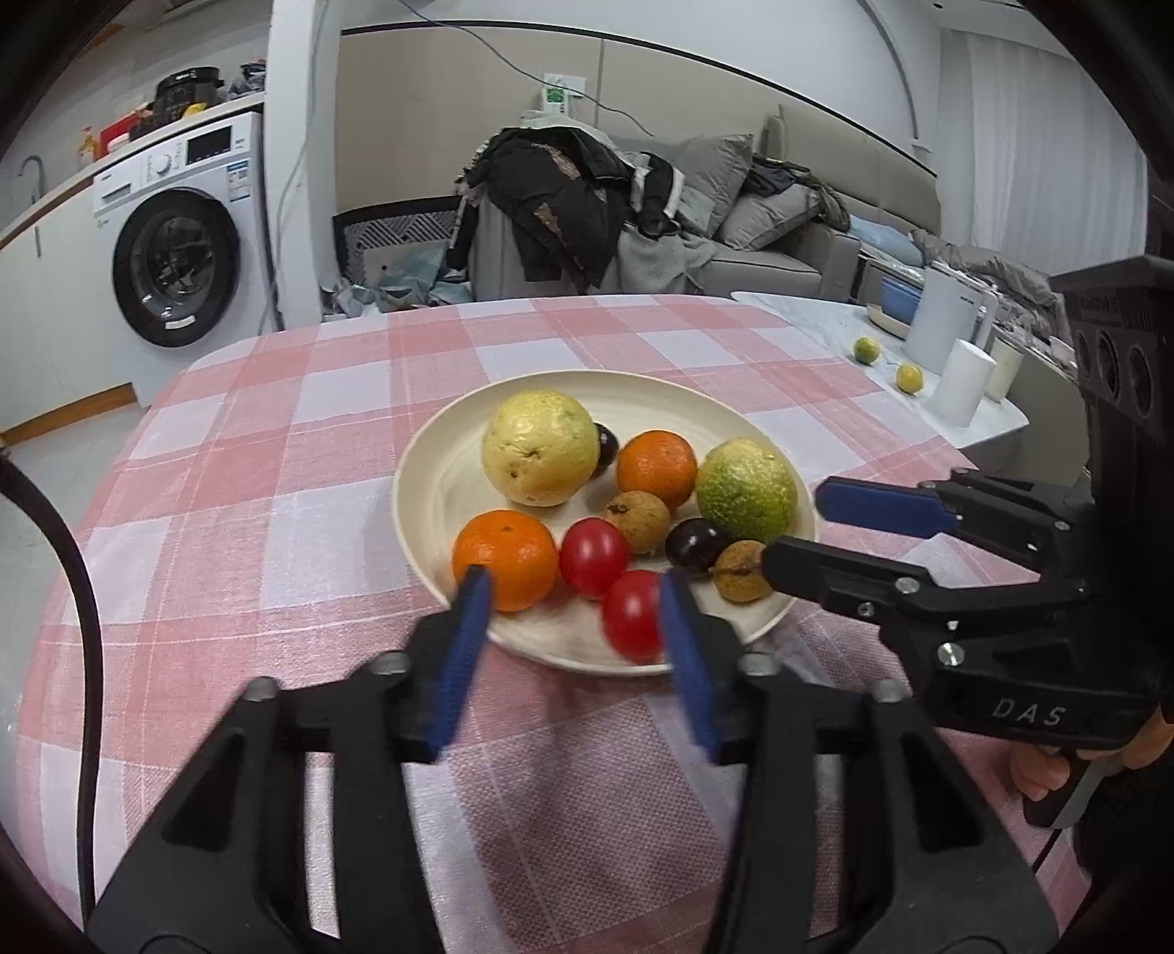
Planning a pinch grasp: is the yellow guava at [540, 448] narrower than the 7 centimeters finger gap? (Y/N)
Y
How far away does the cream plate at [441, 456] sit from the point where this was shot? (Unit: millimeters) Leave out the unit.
225
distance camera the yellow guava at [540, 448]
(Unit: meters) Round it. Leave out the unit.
0.18
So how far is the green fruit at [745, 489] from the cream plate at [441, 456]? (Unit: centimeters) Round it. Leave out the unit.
15
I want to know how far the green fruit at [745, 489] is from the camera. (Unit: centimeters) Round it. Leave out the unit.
18
